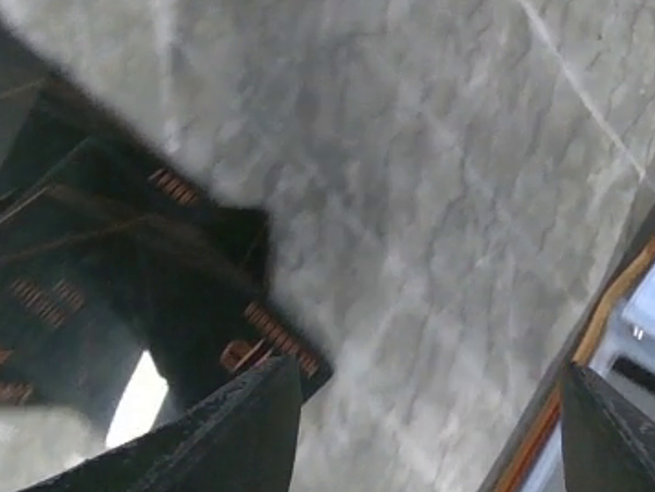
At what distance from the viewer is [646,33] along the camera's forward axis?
22.1 centimetres

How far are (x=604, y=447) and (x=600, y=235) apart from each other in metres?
0.14

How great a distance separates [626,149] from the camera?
22.3 cm

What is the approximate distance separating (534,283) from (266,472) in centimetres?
12.2

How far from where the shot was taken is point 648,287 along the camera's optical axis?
214 mm

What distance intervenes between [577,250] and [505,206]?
0.03 m

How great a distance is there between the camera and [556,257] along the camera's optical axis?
22.4cm

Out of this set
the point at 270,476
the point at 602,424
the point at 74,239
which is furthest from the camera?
the point at 74,239

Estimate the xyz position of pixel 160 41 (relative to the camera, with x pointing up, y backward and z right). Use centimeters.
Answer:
(5.1, -20.9, -4.0)

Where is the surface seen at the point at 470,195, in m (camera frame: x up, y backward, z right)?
(0.014, -0.220, 0.040)

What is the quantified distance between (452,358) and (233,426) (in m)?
0.12

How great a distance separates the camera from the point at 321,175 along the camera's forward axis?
0.22m

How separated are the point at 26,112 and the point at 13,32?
1.9cm

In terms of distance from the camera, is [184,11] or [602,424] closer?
[602,424]

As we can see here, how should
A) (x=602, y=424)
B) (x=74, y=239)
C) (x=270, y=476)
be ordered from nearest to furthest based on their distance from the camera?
1. (x=602, y=424)
2. (x=270, y=476)
3. (x=74, y=239)

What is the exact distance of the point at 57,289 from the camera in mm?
208

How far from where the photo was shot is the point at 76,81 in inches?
8.21

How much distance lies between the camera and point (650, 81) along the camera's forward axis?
0.22 metres

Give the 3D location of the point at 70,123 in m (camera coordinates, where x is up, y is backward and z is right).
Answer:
(0.029, -0.206, -0.061)

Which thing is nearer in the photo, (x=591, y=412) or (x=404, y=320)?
(x=591, y=412)

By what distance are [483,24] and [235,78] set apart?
68 millimetres

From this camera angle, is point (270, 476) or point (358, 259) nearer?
point (270, 476)

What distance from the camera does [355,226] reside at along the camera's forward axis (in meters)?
0.22
